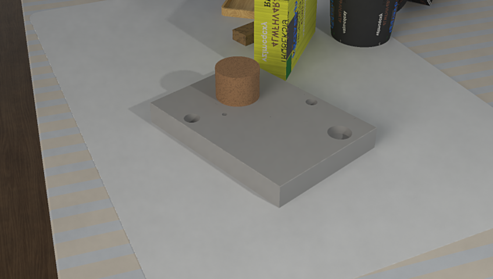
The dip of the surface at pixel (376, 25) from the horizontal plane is 85 deg.
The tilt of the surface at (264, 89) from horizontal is 0 deg.
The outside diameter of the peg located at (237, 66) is 5 centimeters.
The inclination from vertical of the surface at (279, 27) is 0 deg.
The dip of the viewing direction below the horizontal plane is 35 deg.
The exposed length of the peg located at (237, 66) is 3 centimeters.
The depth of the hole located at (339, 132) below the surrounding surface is 1 centimeter.
